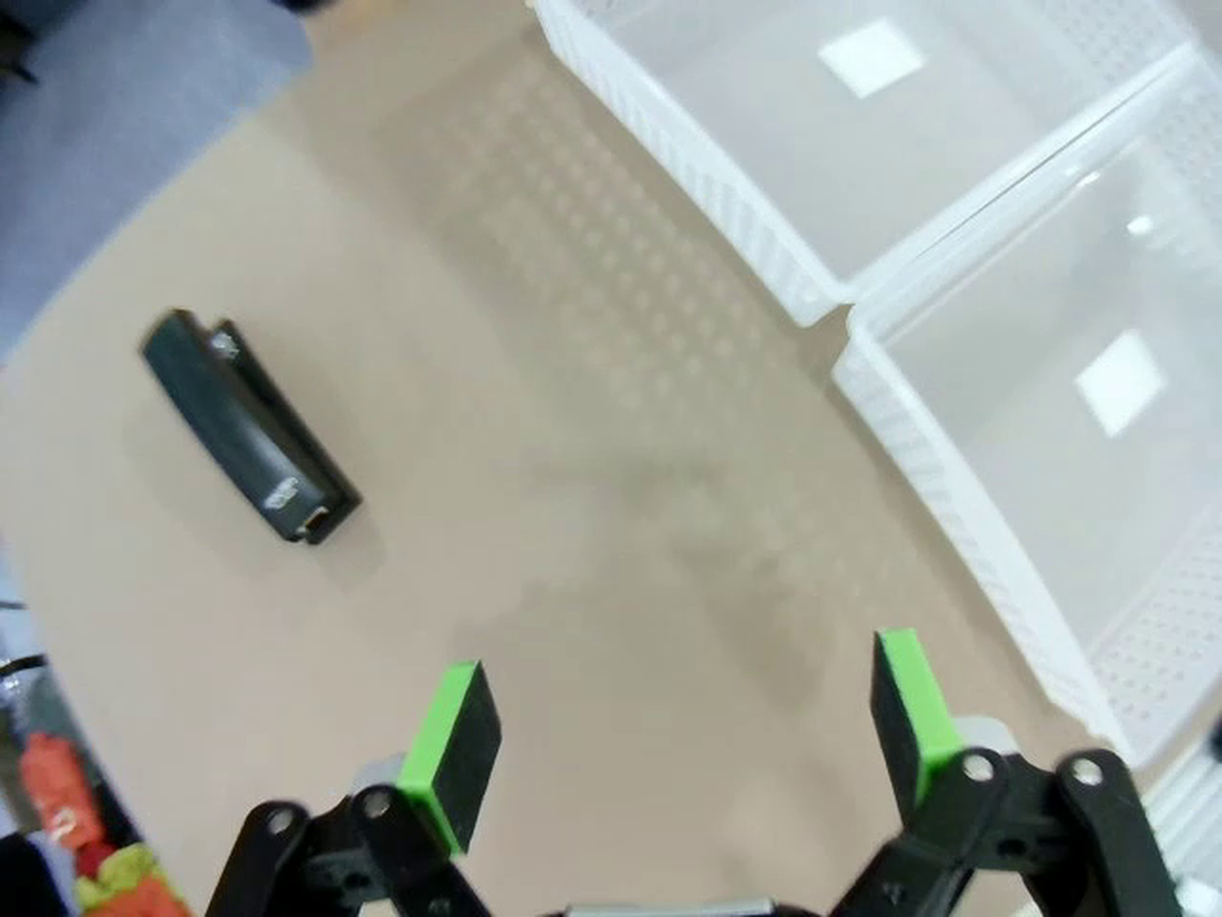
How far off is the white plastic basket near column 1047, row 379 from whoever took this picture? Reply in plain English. The depth is 11.0 inches.
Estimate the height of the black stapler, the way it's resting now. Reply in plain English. It's 2.2 inches tall.
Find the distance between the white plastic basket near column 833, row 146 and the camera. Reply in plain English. It's about 11.6 inches away.
